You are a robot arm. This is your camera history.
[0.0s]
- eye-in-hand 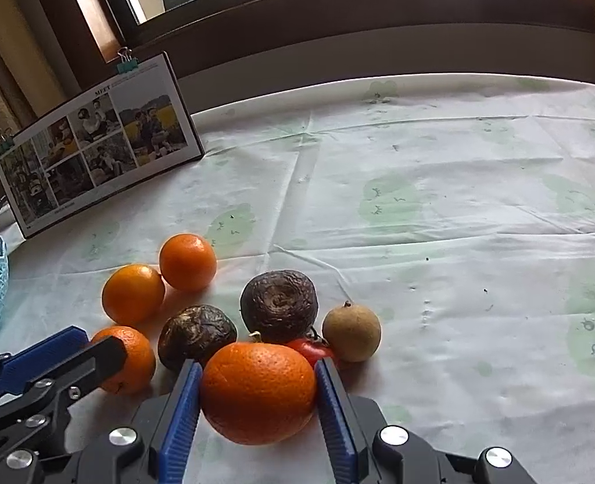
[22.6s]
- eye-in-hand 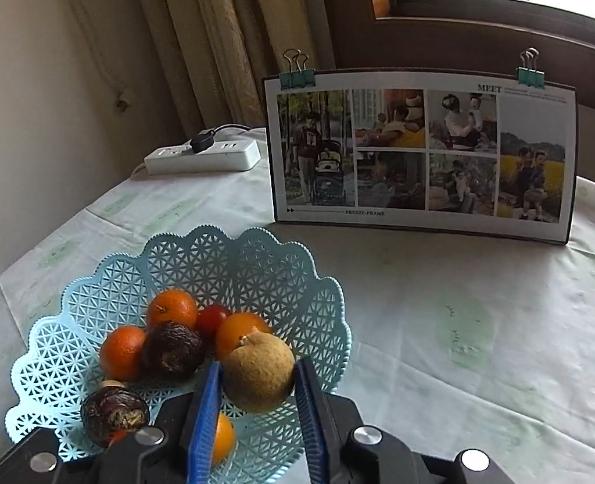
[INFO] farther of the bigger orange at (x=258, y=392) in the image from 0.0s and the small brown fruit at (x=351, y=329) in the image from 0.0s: small brown fruit
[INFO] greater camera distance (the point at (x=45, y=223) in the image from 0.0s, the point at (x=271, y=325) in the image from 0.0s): point at (x=45, y=223) in the image from 0.0s
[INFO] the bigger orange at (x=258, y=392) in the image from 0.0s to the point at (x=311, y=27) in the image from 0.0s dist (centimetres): 71.8
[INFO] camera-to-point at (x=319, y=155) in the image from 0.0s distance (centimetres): 32.7
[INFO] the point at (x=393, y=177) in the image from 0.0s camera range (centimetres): 26.9
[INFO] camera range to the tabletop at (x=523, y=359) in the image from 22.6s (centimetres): 19.2
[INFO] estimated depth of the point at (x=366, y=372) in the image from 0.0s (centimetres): 15.1
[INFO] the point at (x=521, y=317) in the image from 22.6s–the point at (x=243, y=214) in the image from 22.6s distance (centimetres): 28.5
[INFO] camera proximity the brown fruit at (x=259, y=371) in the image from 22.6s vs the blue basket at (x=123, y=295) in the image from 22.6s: brown fruit
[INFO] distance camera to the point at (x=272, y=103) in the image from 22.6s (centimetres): 31.5
